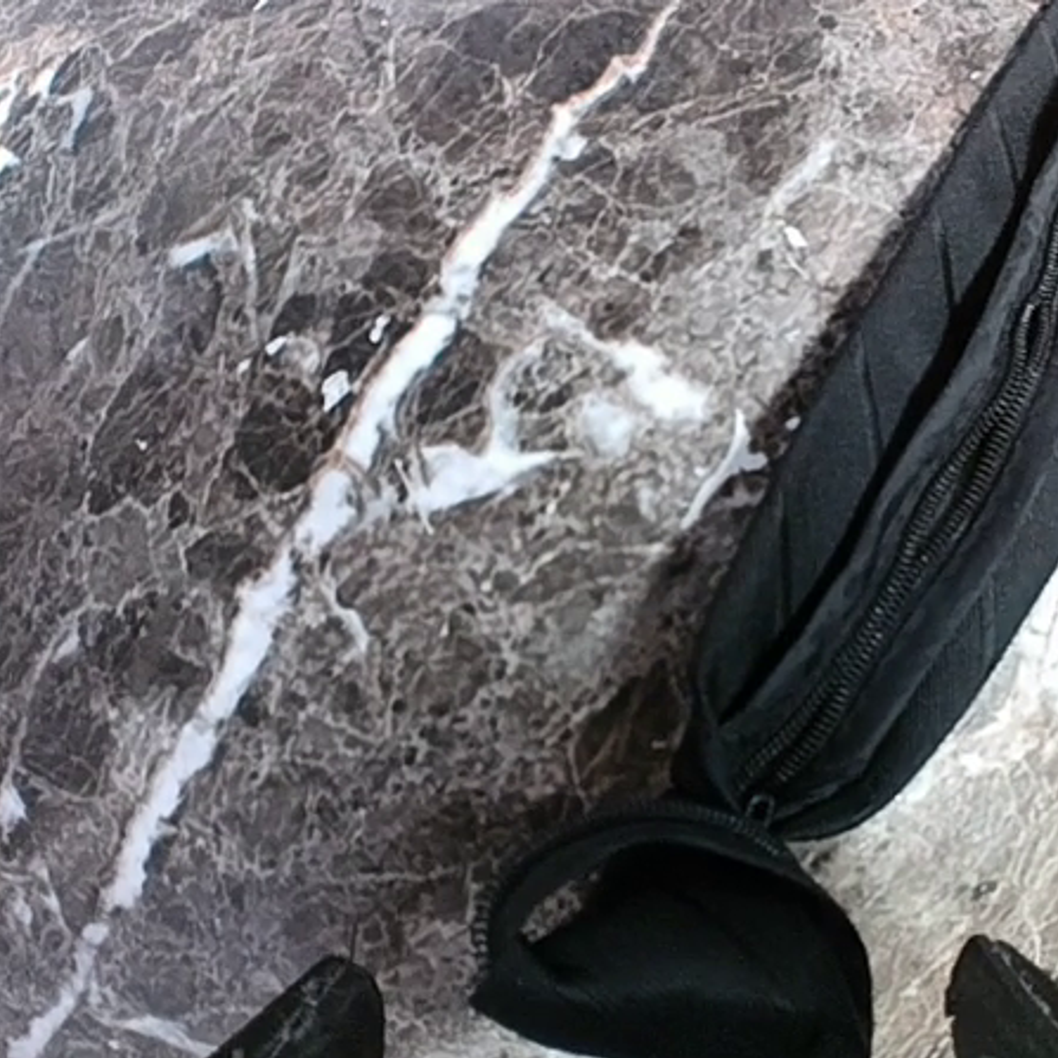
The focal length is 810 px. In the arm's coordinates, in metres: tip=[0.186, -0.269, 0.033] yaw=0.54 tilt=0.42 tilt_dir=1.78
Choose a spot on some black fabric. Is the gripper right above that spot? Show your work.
Black fabric: at (992, 379)
Where the gripper would land: (665, 987)
Error right in the picture: about 0.055 m
Error up in the picture: about 0.082 m
Picture right, in the arm's axes = (cos(yaw), sin(yaw)) = (cos(0.54), sin(0.54)) = (0.858, 0.514)
Picture up, in the arm's axes = (-sin(yaw), cos(yaw)) = (-0.514, 0.858)
Move = error right * picture right + error up * picture up = 0.055 * (0.858, 0.514) + 0.082 * (-0.514, 0.858) = (0.005, 0.099) m
Target = tip + move = (0.186, -0.269) + (0.005, 0.099) = (0.191, -0.170) m
Length of the move = sqrt(0.005^2 + 0.099^2) = 0.099 m
Lined up (within 0.02 m)? 0.099 >= 0.02, so no
